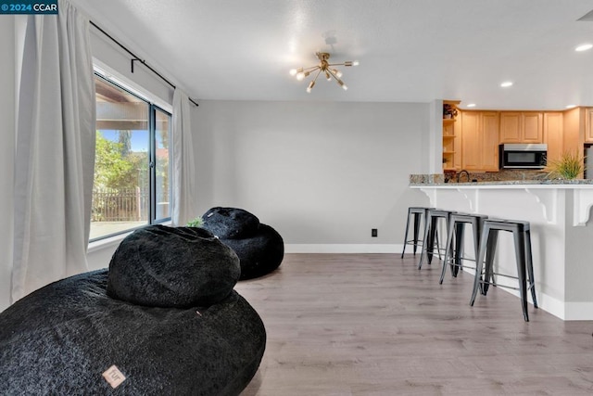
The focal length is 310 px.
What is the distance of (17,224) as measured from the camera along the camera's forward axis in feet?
5.82

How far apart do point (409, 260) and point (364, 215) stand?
3.08 feet

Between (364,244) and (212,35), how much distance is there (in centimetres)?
354

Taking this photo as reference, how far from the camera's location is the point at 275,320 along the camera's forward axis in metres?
2.37

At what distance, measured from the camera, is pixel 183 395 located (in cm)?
112

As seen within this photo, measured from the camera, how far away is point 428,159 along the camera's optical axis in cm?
482

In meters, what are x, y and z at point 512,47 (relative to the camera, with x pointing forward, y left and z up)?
(2.94, -2.07, 1.43)

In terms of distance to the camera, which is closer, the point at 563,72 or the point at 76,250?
the point at 76,250

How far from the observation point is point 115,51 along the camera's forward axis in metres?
2.82

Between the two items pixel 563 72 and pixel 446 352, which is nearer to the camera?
pixel 446 352

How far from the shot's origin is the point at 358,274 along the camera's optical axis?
3641mm

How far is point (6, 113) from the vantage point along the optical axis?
1838 millimetres

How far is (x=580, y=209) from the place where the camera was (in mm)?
2314

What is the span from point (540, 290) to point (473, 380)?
1.50 m

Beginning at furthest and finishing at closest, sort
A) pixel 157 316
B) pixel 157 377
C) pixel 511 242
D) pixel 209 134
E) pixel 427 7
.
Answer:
1. pixel 209 134
2. pixel 511 242
3. pixel 427 7
4. pixel 157 316
5. pixel 157 377

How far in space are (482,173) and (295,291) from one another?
4250 mm

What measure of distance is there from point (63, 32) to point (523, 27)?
3473 millimetres

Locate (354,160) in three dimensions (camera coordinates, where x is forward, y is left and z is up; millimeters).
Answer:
(4875, -916, 586)

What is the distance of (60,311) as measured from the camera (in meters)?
1.25

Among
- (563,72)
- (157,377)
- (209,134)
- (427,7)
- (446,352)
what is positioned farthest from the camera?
(209,134)

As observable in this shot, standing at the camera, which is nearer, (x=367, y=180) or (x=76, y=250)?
(x=76, y=250)

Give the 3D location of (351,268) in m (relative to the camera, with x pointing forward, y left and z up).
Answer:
(3.94, -0.70, -0.90)

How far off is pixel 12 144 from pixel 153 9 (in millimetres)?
1357
